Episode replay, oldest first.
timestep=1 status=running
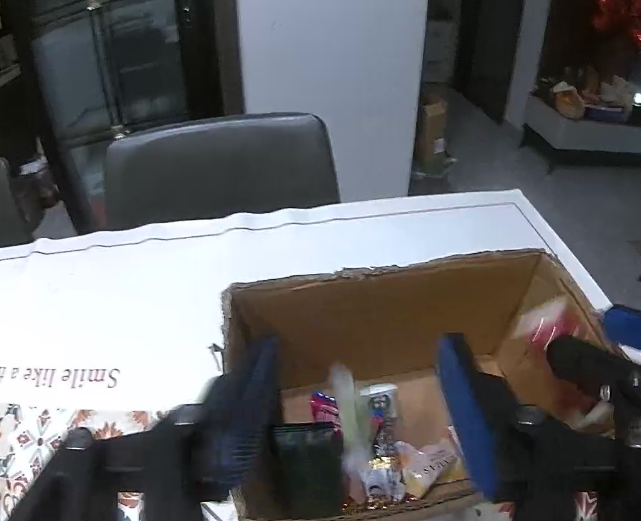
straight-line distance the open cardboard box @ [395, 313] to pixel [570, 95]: 84 in
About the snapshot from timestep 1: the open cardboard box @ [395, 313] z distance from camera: 11 in
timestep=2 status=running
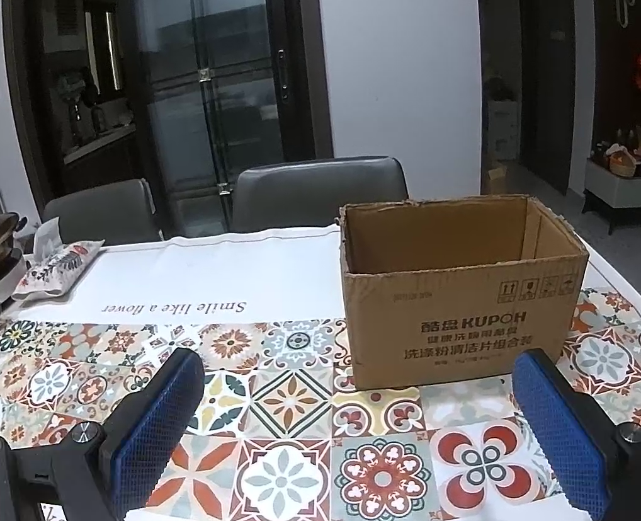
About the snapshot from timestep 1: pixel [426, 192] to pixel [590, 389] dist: 62 in
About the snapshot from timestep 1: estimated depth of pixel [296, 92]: 46 in
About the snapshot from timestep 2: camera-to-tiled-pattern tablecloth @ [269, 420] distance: 15 in
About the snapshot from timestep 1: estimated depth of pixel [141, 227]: 21 in
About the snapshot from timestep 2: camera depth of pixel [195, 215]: 69 in
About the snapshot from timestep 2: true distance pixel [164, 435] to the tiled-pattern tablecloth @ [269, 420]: 12 in
